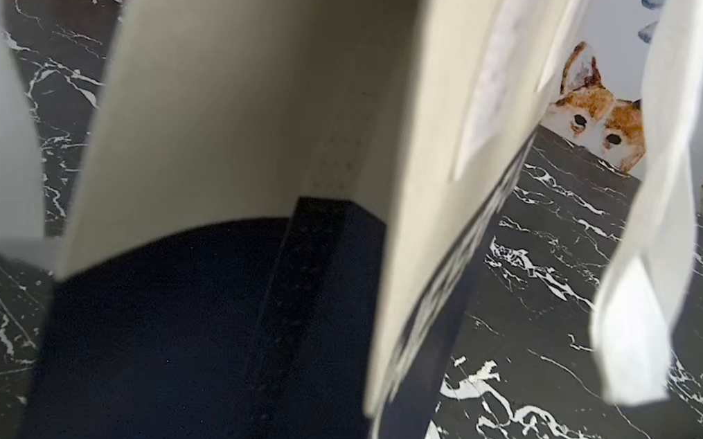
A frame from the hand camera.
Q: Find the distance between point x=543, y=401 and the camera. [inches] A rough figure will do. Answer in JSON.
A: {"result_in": 12}
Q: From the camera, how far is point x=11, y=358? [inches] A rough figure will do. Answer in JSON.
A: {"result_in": 9}
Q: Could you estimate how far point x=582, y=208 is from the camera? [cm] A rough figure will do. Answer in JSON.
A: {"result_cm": 46}
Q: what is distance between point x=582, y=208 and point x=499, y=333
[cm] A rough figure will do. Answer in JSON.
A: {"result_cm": 21}
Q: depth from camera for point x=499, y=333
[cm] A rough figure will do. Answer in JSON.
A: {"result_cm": 32}
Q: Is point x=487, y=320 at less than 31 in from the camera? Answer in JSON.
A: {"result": true}
